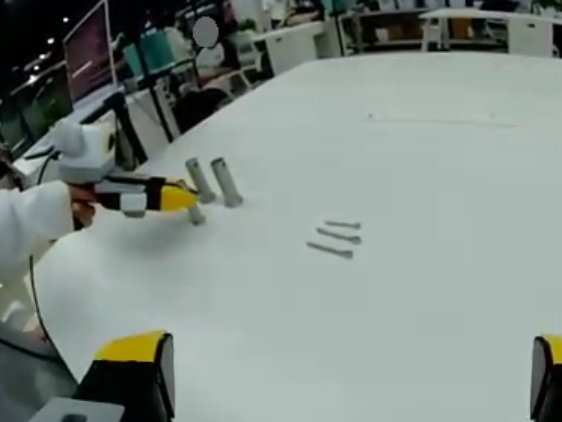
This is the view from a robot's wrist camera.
camera range to the surface at x=374, y=401 (inches):
7
the surface at x=246, y=199 / the surface at x=374, y=401 distance (inches):
12
more remote of the surface at x=94, y=389 and the surface at x=522, y=294:
surface at x=522, y=294
camera range to the surface at x=519, y=333 (inches):
7
